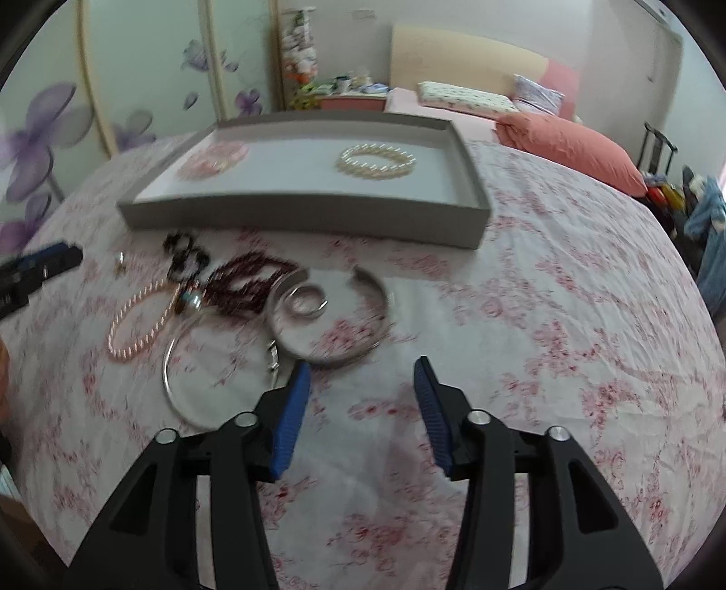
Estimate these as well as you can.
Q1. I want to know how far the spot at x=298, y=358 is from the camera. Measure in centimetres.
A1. 13.3 centimeters.

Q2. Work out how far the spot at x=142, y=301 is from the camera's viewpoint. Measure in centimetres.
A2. 15.4 centimeters.

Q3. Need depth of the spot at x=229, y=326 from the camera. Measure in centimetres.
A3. 14.4 centimeters.

